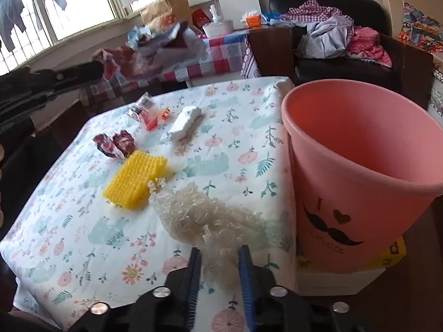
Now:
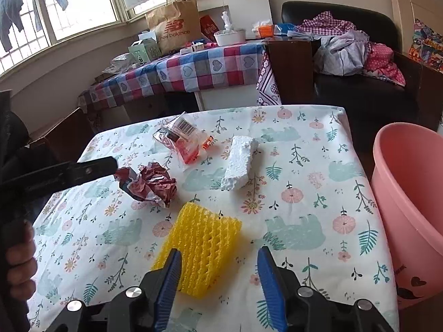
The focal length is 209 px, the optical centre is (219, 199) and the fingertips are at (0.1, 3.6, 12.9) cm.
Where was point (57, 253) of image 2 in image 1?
[51, 203]
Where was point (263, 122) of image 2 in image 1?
[213, 96]
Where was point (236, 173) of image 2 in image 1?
[173, 130]
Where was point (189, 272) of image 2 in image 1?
[123, 192]
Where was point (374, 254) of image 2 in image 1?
[266, 175]
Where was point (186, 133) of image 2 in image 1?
[147, 107]
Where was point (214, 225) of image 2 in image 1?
[147, 162]
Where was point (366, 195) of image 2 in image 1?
[274, 135]
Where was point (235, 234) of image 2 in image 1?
[160, 167]
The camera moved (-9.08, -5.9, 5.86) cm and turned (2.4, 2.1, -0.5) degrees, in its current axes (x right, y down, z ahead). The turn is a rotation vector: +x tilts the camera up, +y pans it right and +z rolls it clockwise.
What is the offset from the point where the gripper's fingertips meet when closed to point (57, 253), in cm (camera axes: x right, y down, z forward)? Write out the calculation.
Same point in image 1: (51, 203)
Lens distortion: too large to triangulate
Depth by eye ≈ 21.4 cm
Right of the camera ≈ -22.2 cm
Down from the camera ≈ 7.4 cm
From the fingertips = (right, down, depth) − fingertips = (-22.2, 7.4, 21.4) − (0.1, 3.6, 12.9) = (-22.3, 3.8, 8.5) cm
Would closing now pinch that exact spot? no
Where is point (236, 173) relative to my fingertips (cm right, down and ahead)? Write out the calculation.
Same point in image 1: (173, 130)
Lens distortion: small
Without the rotation = (173, 130) rotated by (-2.4, -2.1, 0.5) degrees = (166, 139)
Disparity in x = 166 − 236 = -70 px
Pixels from centre = 166 − 219 = -53 px
Depth = (focal length × move right − pixels from centre × move ahead) ÷ disparity = (209 × (-9.08) − (-53) × 5.86) ÷ (-70) = (-1897.72 − (-310.58)) ÷ (-70) = -1587.14 ÷ (-70) = 22.7 cm
Right of the camera = (x − centre x) × depth ÷ focal length = (236 − 219) × 22.7 ÷ 209 = 1.8 cm
Down from the camera = (y − centre y) × depth ÷ focal length = (173 − 199) × 22.7 ÷ 209 = -2.8 cm
From the fingertips = (right, down, depth) − fingertips = (1.8, -2.8, 22.7) − (0.1, 3.6, 12.9) = (1.7, -6.4, 9.8) cm
Would closing now pinch that exact spot? no
